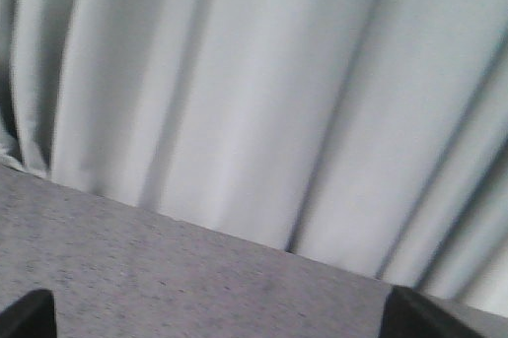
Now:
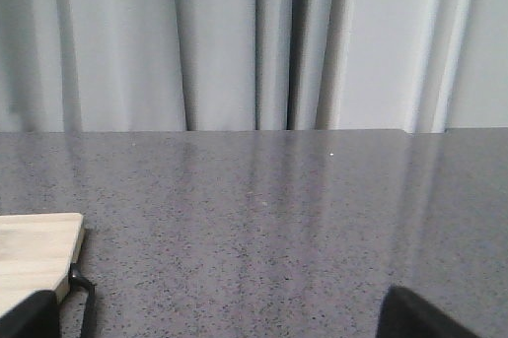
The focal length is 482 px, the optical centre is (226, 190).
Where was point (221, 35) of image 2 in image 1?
[378, 156]
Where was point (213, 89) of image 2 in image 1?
[341, 213]
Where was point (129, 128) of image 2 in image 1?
[217, 226]
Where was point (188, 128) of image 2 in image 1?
[290, 249]
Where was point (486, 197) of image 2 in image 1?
out of view
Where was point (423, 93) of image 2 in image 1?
out of view
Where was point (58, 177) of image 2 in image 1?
[101, 331]
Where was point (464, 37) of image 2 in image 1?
out of view
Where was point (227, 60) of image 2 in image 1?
[374, 188]
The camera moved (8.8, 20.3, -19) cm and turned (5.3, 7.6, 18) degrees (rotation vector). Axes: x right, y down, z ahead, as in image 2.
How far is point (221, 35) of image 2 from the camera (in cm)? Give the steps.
Same point in image 1: (378, 156)
Lens distortion: small
Corrected for the turn = (378, 156) rotated by (-5.3, -7.6, -18) degrees = (300, 166)
Parallax in y = 166 - 35 = 131 px
Pixels from centre = 166 - 190 = -24 px
Depth = (focal length * move down - pixels from centre * move ahead) / parallax = (482 * 20.3 - (-24) * (-19)) / 131 = (9784.6 - 456) / 131 = 9328.6 / 131 = 71.2 cm
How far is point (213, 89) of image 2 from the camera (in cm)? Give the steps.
Same point in image 1: (341, 213)
Lens distortion: small
Corrected for the turn = (341, 213) rotated by (-5.3, -7.6, -18) degrees = (285, 230)
Parallax in y = 230 - 89 = 141 px
Pixels from centre = 230 - 190 = 40 px
Depth = (focal length * move down - pixels from centre * move ahead) / parallax = (482 * 20.3 - 40 * (-19)) / 141 = (9784.6 - (-760)) / 141 = 10544.6 / 141 = 74.8 cm
